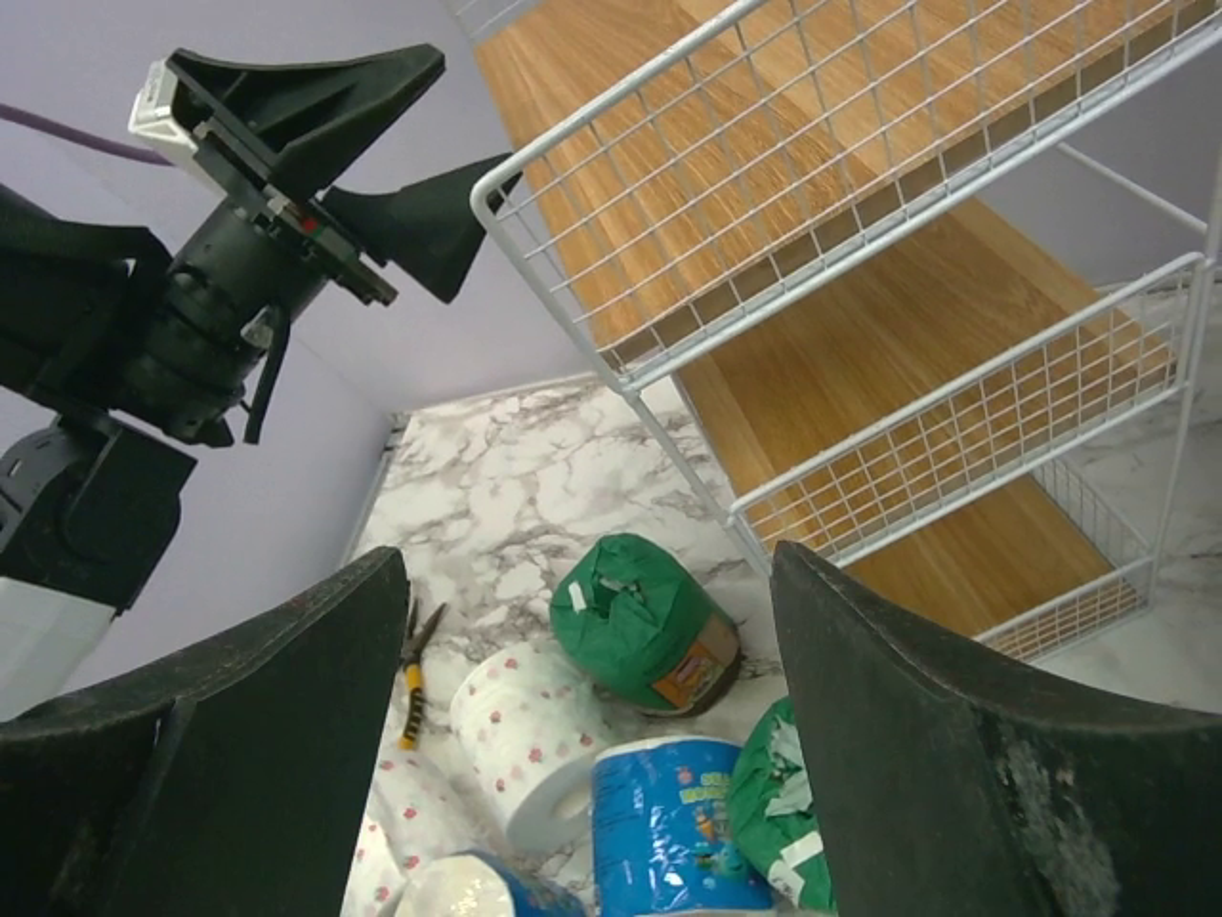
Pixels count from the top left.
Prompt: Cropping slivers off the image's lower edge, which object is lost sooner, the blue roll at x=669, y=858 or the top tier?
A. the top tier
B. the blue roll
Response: B.

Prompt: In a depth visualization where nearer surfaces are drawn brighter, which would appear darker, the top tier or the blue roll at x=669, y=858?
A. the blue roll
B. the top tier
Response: A.

